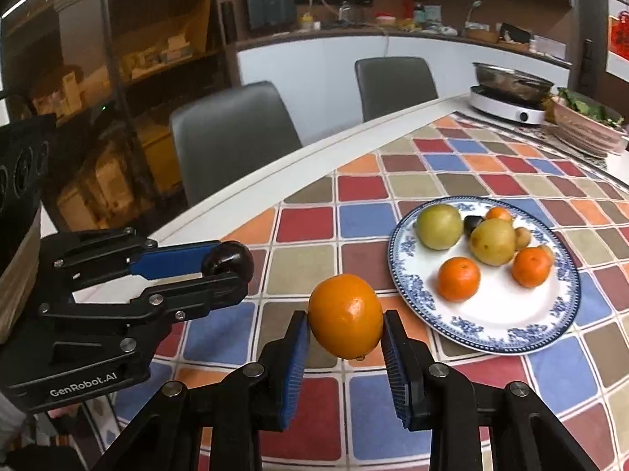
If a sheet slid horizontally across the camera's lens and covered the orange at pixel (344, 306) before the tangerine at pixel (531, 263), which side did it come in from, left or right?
left
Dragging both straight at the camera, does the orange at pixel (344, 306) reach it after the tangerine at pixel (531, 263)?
no
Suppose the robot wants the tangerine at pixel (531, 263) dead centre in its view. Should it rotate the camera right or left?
right
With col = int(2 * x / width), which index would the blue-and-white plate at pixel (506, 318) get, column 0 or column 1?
column 1
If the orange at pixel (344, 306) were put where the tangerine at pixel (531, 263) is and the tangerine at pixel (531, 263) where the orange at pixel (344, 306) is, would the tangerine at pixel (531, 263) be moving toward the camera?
yes
